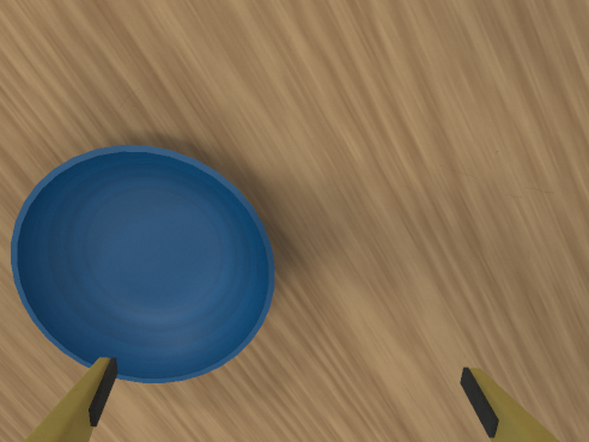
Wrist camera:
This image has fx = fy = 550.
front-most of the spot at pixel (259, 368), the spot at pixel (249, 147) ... the spot at pixel (249, 147)
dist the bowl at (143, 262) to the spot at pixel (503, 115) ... 0.20 meters
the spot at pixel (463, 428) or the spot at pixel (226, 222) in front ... the spot at pixel (226, 222)
